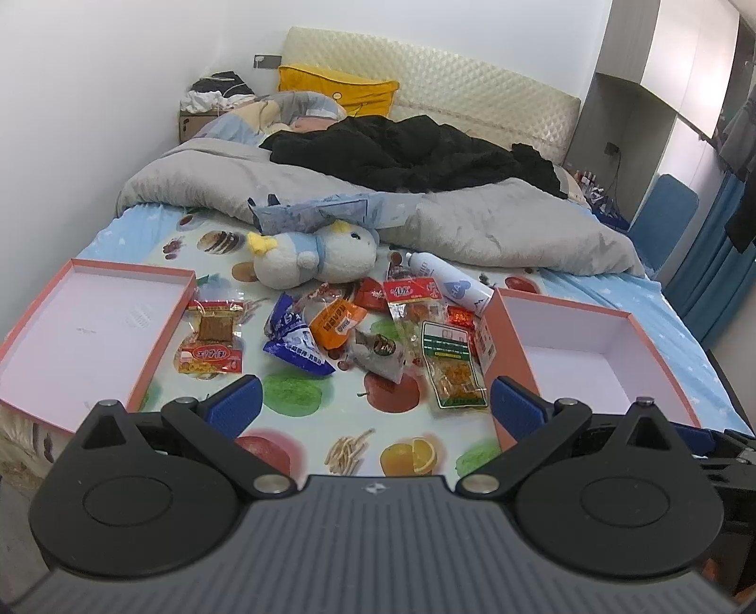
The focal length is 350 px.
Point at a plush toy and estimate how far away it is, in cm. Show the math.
Location: (339, 252)
Endpoints: (253, 263), (376, 246)
Apparent size = √((376 − 253)² + (263 − 246)²) = 124 px
Real size ≈ 22.7 cm
Depth = focal length × real size / apparent size = 350 × 22.7 / 124 = 64.1 cm
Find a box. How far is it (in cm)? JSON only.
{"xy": [93, 337], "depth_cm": 42.7}
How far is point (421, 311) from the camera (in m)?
0.602
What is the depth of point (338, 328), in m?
0.546
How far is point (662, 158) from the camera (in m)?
1.435
